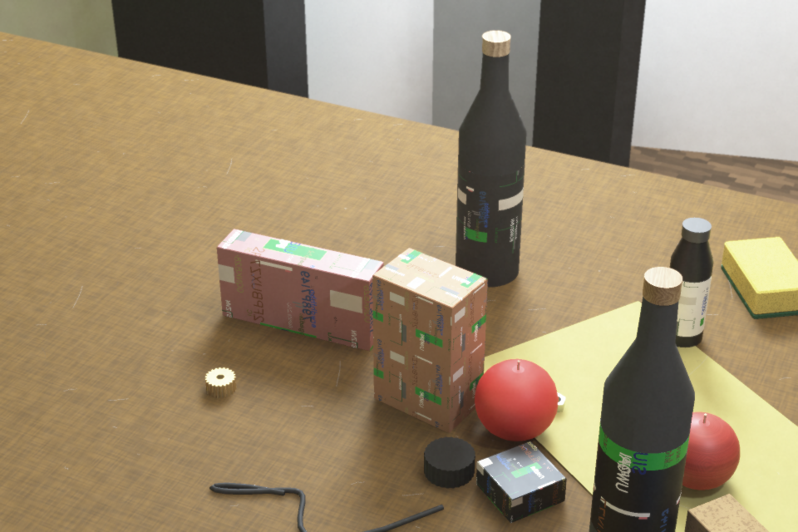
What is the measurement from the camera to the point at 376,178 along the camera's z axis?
1842 mm

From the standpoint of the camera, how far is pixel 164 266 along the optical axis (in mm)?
1666

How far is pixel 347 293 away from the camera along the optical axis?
1.493m

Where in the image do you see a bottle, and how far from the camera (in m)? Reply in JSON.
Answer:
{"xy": [645, 421], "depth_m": 1.135}

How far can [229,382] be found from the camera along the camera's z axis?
1454 mm

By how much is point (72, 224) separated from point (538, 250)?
0.583 meters

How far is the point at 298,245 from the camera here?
1531mm

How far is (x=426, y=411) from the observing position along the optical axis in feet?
4.642

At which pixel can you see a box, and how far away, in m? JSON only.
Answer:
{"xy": [298, 288], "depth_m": 1.516}

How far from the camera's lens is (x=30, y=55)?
7.098 ft

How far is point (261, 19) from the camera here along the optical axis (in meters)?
3.244

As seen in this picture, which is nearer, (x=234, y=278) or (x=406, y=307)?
(x=406, y=307)

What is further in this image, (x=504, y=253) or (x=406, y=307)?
(x=504, y=253)

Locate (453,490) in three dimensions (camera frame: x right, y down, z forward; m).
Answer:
(0.052, 0.217, 1.339)

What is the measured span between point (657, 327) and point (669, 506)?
18.2 centimetres

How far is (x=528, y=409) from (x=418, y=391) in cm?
12.2

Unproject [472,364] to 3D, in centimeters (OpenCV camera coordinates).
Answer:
(7.4, 9.9, 140.0)

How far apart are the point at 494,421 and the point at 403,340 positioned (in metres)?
0.121

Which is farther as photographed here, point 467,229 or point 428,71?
point 428,71
